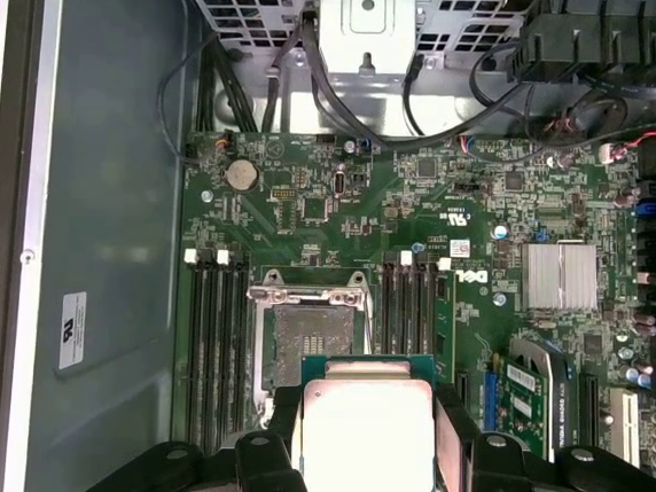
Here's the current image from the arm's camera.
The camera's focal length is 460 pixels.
- Suppose the image is mirrored so that its top and bottom trade places. Is the silver heatsink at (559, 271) then on the right or left side?
- Right.
- If this photo were placed immediately to the left of another photo, would the silver heatsink be closer to the join than to this photo's outer edge?
- Yes.
